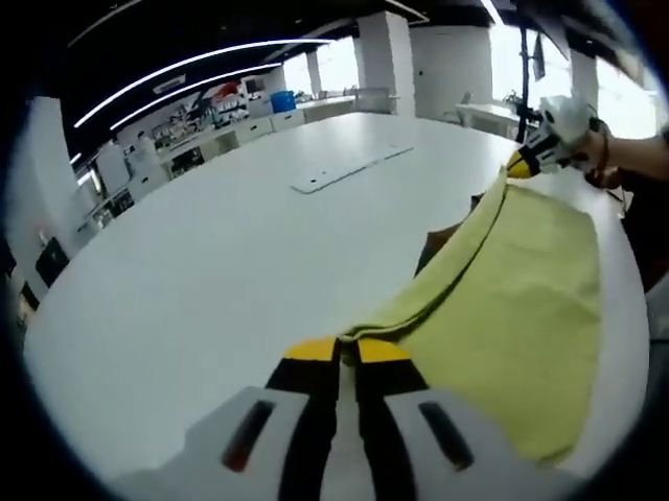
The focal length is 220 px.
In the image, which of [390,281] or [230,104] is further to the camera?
[230,104]

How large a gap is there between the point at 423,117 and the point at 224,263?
5.475 m

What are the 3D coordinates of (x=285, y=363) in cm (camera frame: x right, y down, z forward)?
(-2.5, 5.1, 8.4)

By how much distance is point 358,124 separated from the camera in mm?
735

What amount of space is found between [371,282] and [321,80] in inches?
258.10

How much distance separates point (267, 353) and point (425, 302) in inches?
4.75

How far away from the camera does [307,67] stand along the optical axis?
470.8 cm

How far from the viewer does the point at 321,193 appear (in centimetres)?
32.1

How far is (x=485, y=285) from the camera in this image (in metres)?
0.156

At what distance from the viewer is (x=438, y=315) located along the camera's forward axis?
142 mm

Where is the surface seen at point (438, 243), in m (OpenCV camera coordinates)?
(0.093, -0.002, 0.202)

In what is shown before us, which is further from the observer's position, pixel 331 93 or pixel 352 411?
pixel 331 93

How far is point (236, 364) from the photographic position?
0.438 feet

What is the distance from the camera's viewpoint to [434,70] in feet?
11.119

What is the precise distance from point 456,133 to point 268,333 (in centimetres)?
75.7

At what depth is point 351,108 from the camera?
2.673 metres

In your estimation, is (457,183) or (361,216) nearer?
(361,216)

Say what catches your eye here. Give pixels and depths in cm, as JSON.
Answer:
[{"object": "flat pale strip", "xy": [350, 169], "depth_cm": 37.6}, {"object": "yellow garment", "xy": [512, 303], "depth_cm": 13.6}, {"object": "white tabletop", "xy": [209, 271], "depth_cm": 21.5}]
